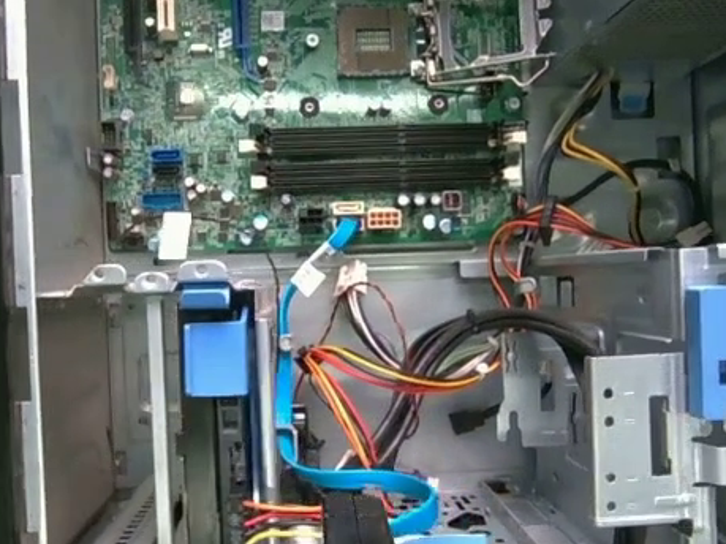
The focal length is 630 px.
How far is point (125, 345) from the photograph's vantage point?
1.196 ft

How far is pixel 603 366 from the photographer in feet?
0.742

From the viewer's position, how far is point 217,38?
358 millimetres

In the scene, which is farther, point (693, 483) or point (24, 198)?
point (693, 483)

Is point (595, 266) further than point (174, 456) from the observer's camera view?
Yes

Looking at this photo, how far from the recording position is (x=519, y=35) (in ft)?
1.202

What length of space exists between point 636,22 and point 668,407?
0.176 m

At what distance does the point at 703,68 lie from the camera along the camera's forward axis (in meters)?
0.383

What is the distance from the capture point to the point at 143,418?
366 mm

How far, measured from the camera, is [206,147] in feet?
1.169

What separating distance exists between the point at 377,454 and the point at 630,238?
20.6 centimetres

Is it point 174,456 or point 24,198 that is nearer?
point 24,198

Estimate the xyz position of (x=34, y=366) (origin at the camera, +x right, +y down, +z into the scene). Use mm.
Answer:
(-112, 32, 204)

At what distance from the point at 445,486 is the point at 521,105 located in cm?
23.2

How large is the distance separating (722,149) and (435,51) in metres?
0.171

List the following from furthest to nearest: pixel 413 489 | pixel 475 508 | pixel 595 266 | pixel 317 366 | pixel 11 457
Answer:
pixel 475 508 → pixel 317 366 → pixel 595 266 → pixel 413 489 → pixel 11 457

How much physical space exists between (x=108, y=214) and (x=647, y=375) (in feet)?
0.918

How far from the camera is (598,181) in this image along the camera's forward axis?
1.266 feet

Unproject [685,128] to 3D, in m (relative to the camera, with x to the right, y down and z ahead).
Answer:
(0.195, -0.087, 0.393)

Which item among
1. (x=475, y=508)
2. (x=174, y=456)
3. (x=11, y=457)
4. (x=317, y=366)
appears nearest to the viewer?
(x=11, y=457)

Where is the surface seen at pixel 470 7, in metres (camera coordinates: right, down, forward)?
(0.062, -0.155, 0.371)

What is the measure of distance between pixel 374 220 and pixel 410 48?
0.104 m

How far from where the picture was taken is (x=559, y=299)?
342 millimetres
